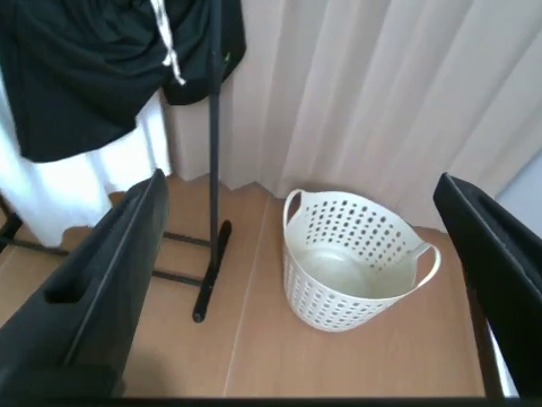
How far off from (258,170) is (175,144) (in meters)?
0.364

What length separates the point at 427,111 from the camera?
1.186 meters

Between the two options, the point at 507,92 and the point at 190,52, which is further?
the point at 507,92

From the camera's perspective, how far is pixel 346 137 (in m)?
1.309

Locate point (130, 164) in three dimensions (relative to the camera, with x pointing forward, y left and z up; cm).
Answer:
(103.9, 39.7, 11.1)

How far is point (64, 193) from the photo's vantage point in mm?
955

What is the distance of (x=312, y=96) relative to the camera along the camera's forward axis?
119.9cm

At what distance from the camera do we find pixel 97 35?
2.298 feet

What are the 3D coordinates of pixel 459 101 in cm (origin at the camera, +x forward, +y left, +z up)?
(113.8, -59.3, 32.2)

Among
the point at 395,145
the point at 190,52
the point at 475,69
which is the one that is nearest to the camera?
the point at 190,52

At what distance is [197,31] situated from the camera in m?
0.812

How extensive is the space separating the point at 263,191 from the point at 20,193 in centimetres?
92.9

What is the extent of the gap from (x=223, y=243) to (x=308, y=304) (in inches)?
16.45

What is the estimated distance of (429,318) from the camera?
51.85 inches

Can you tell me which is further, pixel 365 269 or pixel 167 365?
pixel 365 269

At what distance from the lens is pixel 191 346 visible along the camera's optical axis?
1.147 m

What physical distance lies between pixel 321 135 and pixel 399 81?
1.108 feet

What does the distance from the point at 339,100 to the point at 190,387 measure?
1008 millimetres

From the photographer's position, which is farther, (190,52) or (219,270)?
(219,270)

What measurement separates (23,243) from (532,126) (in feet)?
5.851

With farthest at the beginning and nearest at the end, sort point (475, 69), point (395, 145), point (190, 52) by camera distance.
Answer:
point (395, 145) > point (475, 69) > point (190, 52)

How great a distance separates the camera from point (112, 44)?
2.375 ft

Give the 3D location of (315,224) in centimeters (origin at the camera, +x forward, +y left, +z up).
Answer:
(136.4, -16.7, -7.7)
